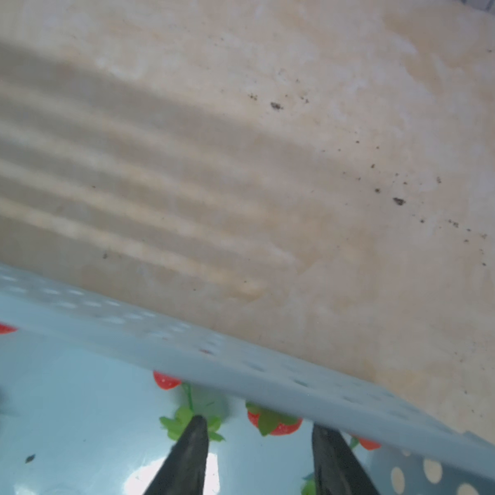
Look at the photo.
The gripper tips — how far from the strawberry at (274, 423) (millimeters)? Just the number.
35
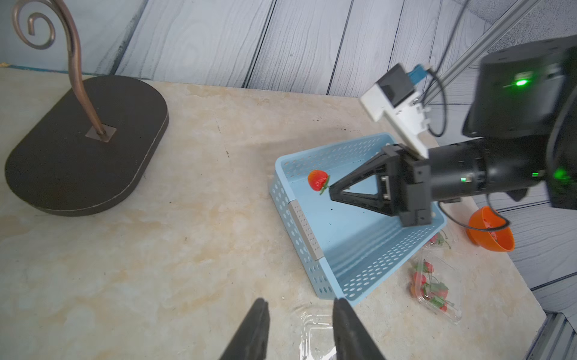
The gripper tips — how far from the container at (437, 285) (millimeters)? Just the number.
428
